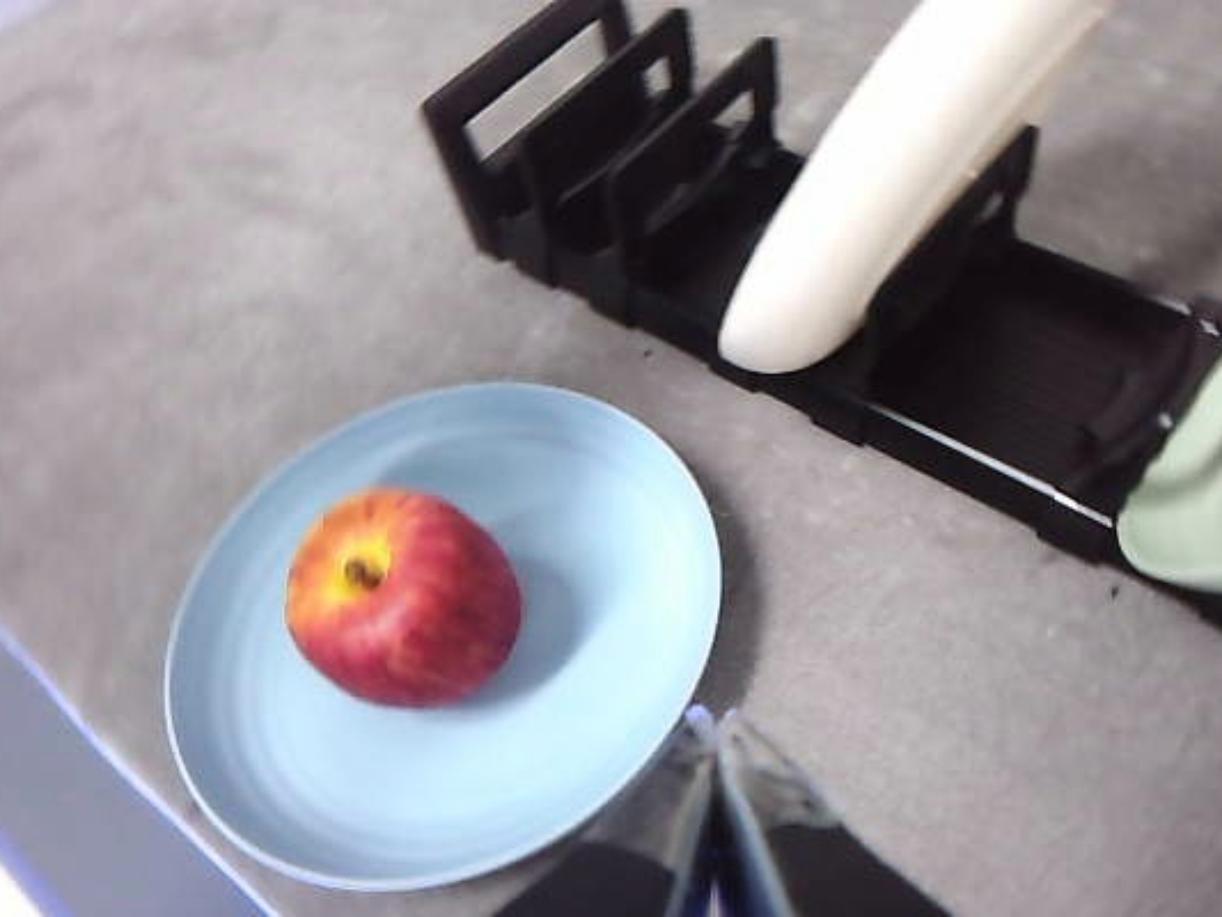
(1) From the viewpoint of someone looking out from the camera, is the apple on their left or right?
Solution: left
(2) Holding which one near the lens would let the robot see less of the scene, the blue plate at [349, 792] or the apple?
Solution: the blue plate
(3) For a grab at the centre of this view, which way should the robot correct to get the apple, right or left?
Solution: left
(4) Which half of the photo would you search to find the part of the blue plate at [349, 792], right or left?
Solution: left
